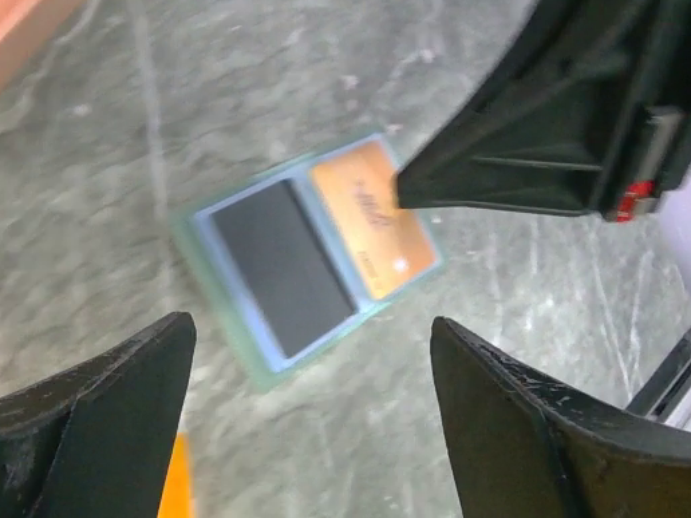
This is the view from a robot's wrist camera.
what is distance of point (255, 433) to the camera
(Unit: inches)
10.5
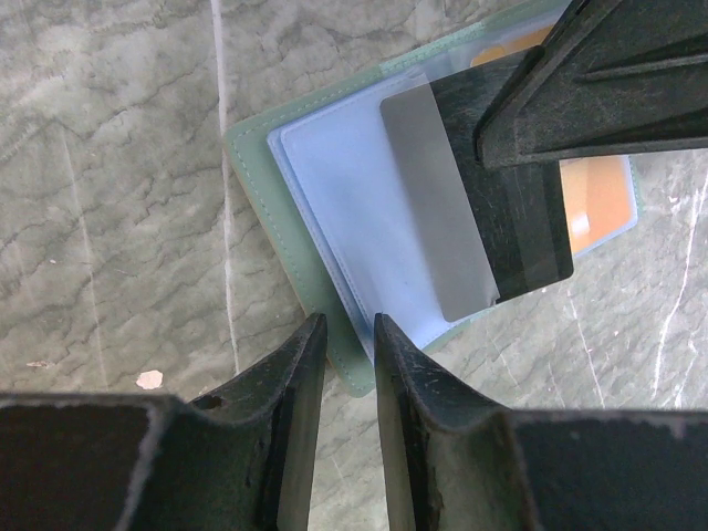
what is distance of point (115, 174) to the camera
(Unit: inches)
4.9
